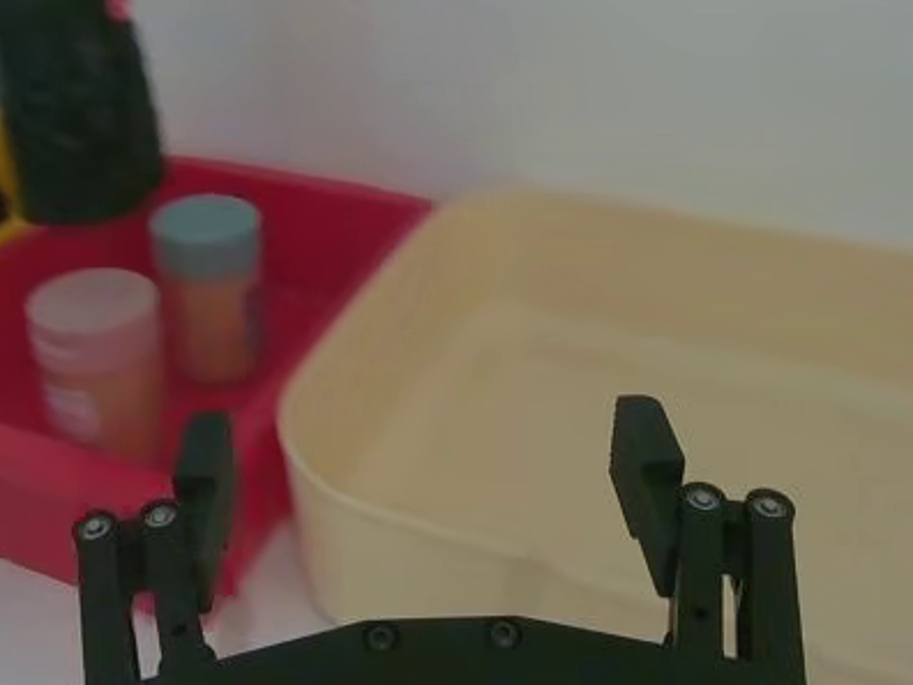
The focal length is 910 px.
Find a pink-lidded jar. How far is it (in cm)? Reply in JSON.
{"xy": [95, 317], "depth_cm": 35.1}
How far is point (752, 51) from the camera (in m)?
0.418
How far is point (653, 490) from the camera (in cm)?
15.2
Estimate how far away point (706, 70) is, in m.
0.429
